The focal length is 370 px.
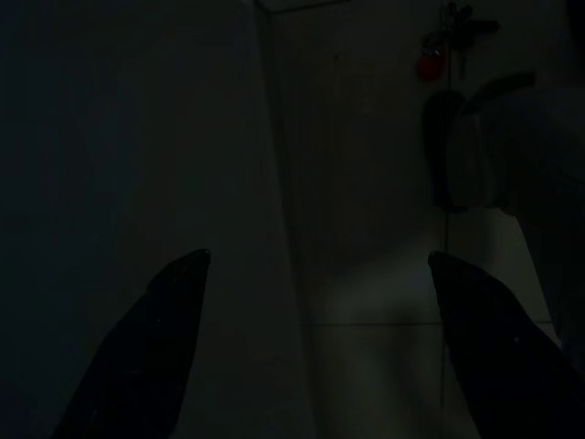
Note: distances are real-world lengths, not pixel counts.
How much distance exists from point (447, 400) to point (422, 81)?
664 mm

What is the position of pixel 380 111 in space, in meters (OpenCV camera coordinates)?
(0.143, -0.176, 0.589)

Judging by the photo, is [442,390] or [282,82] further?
[442,390]

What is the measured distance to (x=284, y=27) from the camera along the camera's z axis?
1.845 ft

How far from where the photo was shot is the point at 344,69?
1.879 feet

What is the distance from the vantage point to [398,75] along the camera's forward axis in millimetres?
565

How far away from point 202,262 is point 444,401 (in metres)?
0.871

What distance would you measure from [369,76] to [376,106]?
0.156ft

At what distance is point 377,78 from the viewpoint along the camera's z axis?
57.0cm

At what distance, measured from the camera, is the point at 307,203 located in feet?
2.185

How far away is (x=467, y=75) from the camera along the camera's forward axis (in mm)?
551

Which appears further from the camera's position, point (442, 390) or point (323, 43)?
point (442, 390)

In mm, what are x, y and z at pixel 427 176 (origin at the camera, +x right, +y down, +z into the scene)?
(228, -73, 616)

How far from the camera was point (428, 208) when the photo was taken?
636 millimetres

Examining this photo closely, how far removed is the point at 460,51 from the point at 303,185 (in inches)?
12.54

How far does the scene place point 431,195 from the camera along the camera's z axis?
0.626 meters

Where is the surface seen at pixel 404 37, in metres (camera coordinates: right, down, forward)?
(0.168, -0.274, 0.543)

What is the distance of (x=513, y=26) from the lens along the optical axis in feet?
1.706

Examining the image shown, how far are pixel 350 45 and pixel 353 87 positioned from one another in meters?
0.062

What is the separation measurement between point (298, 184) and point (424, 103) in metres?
0.245

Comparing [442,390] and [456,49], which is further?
[442,390]
